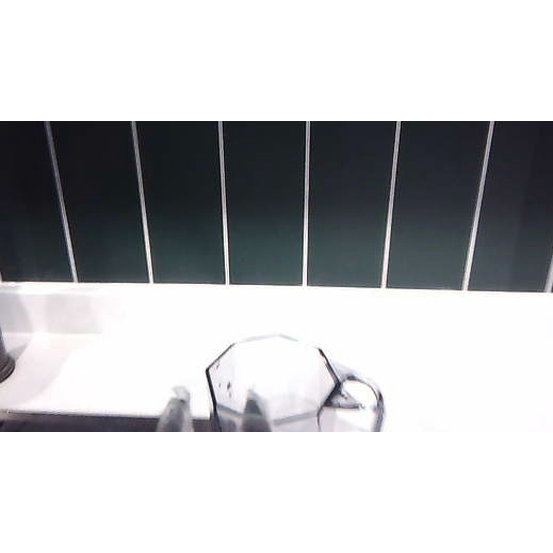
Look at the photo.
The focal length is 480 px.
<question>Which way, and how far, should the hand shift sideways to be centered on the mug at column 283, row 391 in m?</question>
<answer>Roughly 0.019 m to the right.</answer>
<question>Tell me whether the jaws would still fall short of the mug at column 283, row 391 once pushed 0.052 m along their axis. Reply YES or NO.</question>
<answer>YES</answer>
